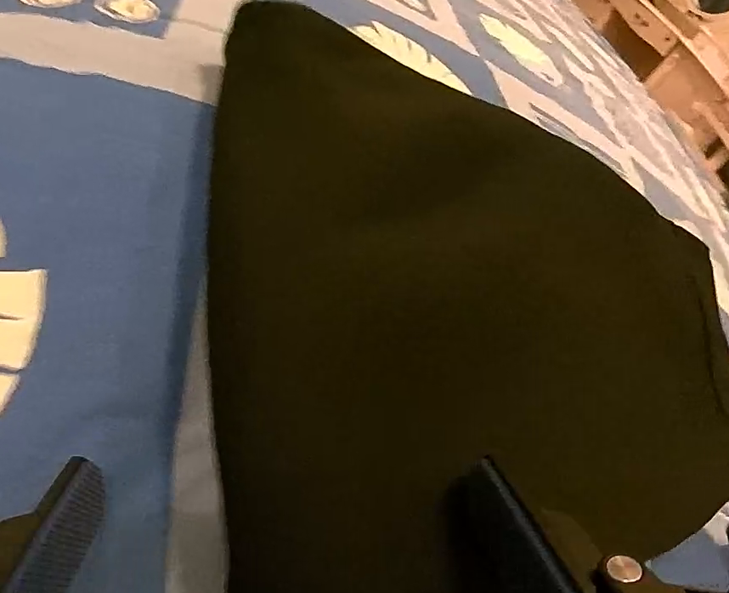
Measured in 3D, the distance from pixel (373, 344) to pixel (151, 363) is 64 mm.
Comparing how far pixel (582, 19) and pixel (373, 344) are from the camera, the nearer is pixel (373, 344).
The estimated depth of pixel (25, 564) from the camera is 63 mm.
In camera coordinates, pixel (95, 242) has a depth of 151 mm.
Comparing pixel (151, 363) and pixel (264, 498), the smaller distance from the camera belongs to pixel (264, 498).
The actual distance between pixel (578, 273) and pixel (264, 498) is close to 150 mm.
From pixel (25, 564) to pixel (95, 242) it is 112 mm.
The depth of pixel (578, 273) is 199 mm.
